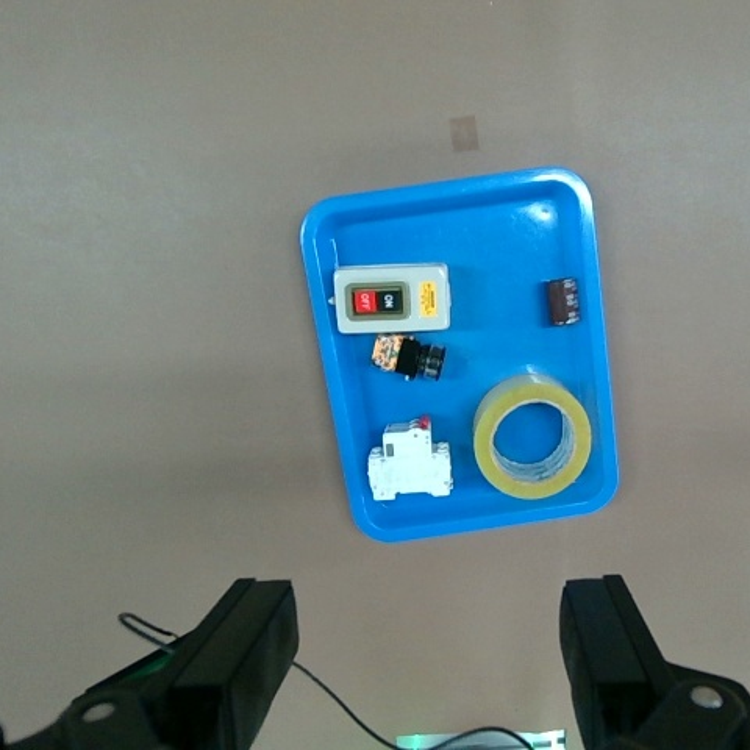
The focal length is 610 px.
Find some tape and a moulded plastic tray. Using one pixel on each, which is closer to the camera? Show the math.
Tape: pixel (535, 436), depth ~ 61.6 cm
Moulded plastic tray: pixel (327, 313), depth ~ 54.9 cm
Comparison: 54.9 < 61.6
Answer: moulded plastic tray
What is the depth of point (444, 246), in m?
0.57
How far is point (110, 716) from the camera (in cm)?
11.3
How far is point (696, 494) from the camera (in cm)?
63.4
